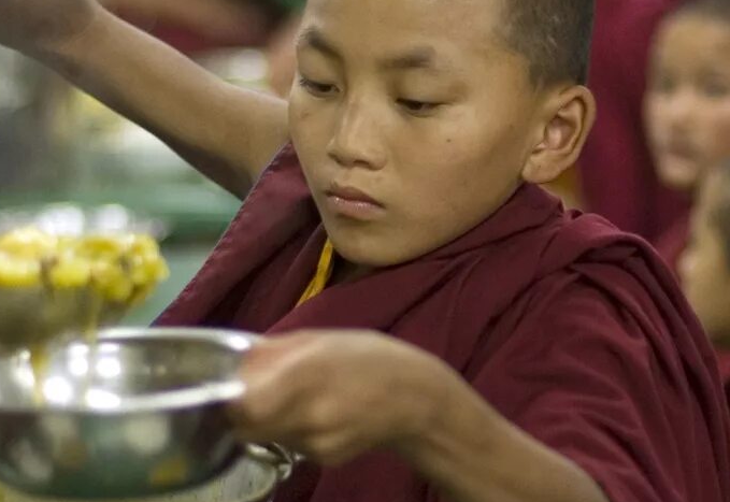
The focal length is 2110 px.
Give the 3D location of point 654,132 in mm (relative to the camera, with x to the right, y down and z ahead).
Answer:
(497, -203, 3651)

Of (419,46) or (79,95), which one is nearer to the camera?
(419,46)

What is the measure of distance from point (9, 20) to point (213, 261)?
1.24 feet

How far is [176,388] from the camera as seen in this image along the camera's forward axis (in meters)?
1.40

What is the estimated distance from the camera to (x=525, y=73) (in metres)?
1.71

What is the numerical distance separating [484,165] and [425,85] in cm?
8

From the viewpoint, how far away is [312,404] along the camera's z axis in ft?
4.24

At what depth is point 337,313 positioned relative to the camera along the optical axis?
5.52 feet

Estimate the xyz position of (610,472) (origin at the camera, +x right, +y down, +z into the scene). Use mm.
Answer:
(170, 154, 1477)

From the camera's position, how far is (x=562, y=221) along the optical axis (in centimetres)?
172

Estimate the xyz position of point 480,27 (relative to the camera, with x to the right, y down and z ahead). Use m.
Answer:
(0.09, -0.18, 1.67)

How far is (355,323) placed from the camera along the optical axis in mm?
1665

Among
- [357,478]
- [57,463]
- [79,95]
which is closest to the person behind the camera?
[57,463]

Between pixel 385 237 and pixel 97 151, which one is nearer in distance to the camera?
pixel 385 237

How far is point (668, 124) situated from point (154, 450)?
2.42 meters

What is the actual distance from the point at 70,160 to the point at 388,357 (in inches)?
128

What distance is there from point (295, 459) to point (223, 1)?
707cm

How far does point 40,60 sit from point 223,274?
449 mm

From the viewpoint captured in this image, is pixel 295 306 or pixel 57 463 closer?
pixel 57 463

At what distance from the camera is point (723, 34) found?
3.56 meters

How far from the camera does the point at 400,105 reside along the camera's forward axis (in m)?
1.66

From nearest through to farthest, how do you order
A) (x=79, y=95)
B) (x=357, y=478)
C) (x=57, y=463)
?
1. (x=57, y=463)
2. (x=357, y=478)
3. (x=79, y=95)

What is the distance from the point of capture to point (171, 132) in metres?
2.15
